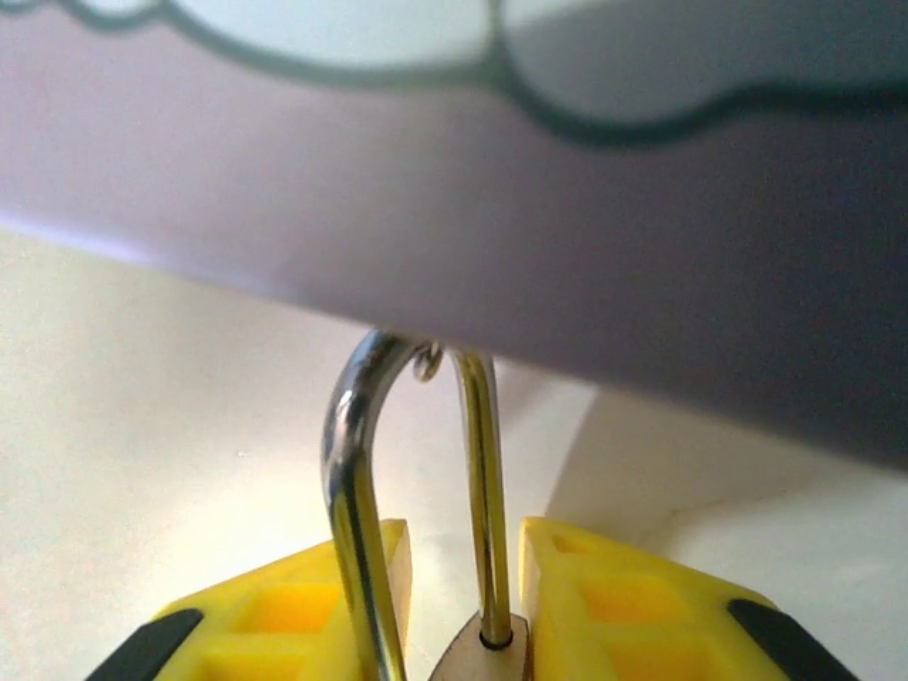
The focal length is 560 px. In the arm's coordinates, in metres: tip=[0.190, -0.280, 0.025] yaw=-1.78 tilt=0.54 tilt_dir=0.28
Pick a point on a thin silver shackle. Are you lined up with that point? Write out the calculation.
Thin silver shackle: at (342, 483)
Going straight down, the gripper lands at: (473, 533)
Offset right in the image ≈ -0.002 m
Offset up in the image ≈ 0.020 m
Image right, in the arm's axes = (cos(yaw), sin(yaw)) = (cos(-1.78), sin(-1.78)) = (-0.208, -0.978)
Image up, in the arm's axes = (-sin(yaw), cos(yaw)) = (0.978, -0.208)
Move = offset right * image right + offset up * image up = -0.002 * (-0.208, -0.978) + 0.020 * (0.978, -0.208) = (0.020, -0.002) m
Target = tip + move = (0.190, -0.280) + (0.020, -0.002) = (0.210, -0.282) m
Distance to move = sqrt(0.020^2 + (-0.002)^2) = 0.02010 m
Lined up (within 0.02 m)? 0.02010 >= 0.02, so no
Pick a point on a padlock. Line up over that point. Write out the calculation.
Padlock: at (483, 656)
Going straight down, the gripper lands at: (473, 533)
Offset right in the image ≈ 0.005 m
Offset up in the image ≈ -0.014 m
Image right, in the arm's axes = (cos(yaw), sin(yaw)) = (cos(-1.78), sin(-1.78)) = (-0.208, -0.978)
Image up, in the arm's axes = (-sin(yaw), cos(yaw)) = (0.978, -0.208)
Move = offset right * image right + offset up * image up = 0.005 * (-0.208, -0.978) + (-0.014) * (0.978, -0.208) = (-0.015, -0.002) m
Target = tip + move = (0.190, -0.280) + (-0.015, -0.002) = (0.175, -0.282) m
Distance to move = sqrt((-0.015)^2 + (-0.002)^2) = 0.015 m
Lined up before the move (within 0.02 m)? 0.015 < 0.02, so yes
